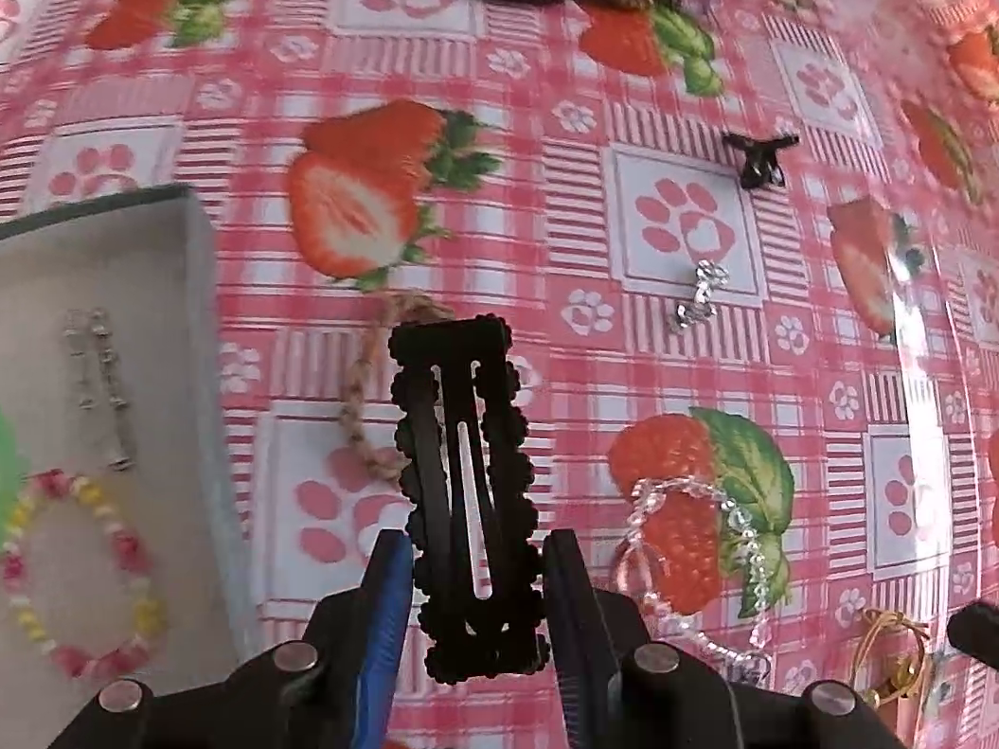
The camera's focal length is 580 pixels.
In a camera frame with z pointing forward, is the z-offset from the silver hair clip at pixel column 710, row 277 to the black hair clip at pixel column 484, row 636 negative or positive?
negative
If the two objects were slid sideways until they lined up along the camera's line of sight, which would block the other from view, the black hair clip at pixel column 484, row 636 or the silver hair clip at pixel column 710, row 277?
the black hair clip
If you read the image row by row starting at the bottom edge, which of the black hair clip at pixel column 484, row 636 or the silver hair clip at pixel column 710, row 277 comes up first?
the black hair clip
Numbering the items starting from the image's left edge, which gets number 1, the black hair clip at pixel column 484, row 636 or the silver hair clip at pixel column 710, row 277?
the black hair clip
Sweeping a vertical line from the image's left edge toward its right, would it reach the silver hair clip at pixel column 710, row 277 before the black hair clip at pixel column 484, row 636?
no
